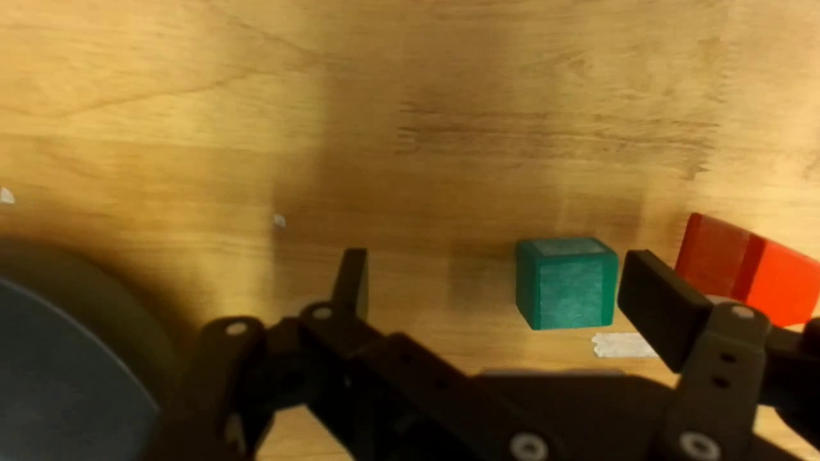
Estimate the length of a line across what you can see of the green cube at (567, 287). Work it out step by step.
Real size ~ 3.8 cm
Edge pixels: (567, 237), (567, 328)
Apparent size = 328 - 237 = 91 px
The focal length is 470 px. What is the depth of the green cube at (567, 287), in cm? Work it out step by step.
Depth = focal length * real size / apparent size = 470 * 3.8 / 91 = 19.6 cm
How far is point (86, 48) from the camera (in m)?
0.173
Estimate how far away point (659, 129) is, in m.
0.196
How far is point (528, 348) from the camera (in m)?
0.221
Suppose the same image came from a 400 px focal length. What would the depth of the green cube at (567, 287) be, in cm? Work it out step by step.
Depth = focal length * real size / apparent size = 400 * 3.8 / 91 = 16.7 cm
